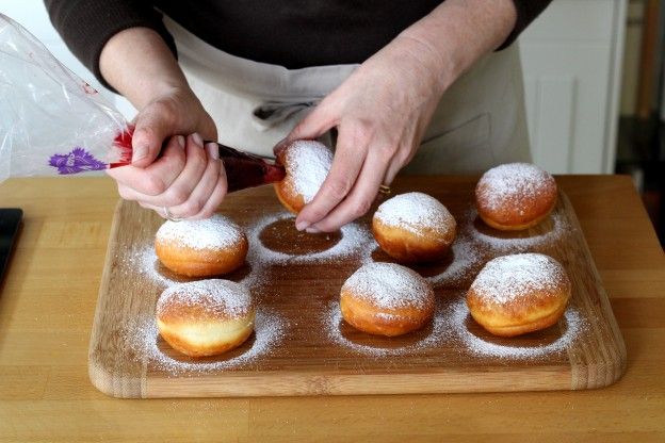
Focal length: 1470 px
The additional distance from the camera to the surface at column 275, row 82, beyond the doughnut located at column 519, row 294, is 0.235m.
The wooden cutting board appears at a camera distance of 1.087m.
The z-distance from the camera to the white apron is 1.303m.
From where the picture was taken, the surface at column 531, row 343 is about 1.065m away.
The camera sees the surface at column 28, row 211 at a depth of 1.255m.
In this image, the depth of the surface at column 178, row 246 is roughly 1.135m.
